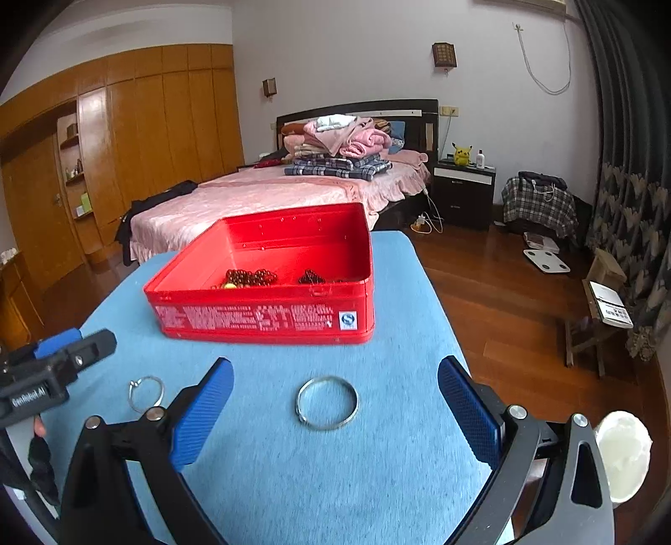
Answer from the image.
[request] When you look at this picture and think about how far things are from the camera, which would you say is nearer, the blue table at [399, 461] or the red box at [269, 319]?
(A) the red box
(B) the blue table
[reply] (B)
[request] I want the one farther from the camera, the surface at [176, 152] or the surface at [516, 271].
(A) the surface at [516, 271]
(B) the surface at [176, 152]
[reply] (B)
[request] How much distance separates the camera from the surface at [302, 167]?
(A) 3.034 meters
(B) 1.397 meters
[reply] (B)
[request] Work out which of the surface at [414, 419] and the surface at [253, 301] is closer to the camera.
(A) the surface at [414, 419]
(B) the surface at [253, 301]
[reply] (A)
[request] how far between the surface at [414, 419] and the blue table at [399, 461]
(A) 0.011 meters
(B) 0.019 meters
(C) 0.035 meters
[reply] (C)
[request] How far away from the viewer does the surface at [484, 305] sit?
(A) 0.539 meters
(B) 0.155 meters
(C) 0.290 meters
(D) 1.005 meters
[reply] (D)
